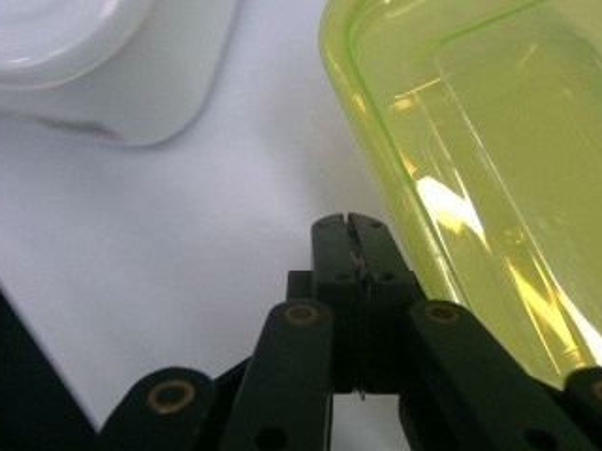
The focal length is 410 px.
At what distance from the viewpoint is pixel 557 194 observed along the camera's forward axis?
0.130m

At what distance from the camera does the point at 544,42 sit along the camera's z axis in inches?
5.80

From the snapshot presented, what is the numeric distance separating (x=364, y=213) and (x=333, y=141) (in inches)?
1.24

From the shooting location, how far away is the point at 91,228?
6.27 inches

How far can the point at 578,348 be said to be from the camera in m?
0.121

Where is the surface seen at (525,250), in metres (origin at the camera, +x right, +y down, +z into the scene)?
(0.072, 0.008, 0.129)

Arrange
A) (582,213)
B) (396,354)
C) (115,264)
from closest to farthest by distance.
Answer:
(396,354), (582,213), (115,264)

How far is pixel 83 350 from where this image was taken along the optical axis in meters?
0.152

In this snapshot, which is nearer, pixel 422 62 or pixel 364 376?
pixel 364 376

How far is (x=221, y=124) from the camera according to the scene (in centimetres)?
15.9

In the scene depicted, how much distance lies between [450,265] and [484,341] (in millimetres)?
72

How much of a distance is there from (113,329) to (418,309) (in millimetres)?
122

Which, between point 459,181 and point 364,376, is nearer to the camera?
point 364,376

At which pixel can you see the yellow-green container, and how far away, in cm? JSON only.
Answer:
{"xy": [561, 179], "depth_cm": 13.5}

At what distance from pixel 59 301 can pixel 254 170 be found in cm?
8.9

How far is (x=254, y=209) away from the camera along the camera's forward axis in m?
0.152

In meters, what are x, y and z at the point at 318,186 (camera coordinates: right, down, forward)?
(0.007, -0.014, 0.149)

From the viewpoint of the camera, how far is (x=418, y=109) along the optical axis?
5.71 inches
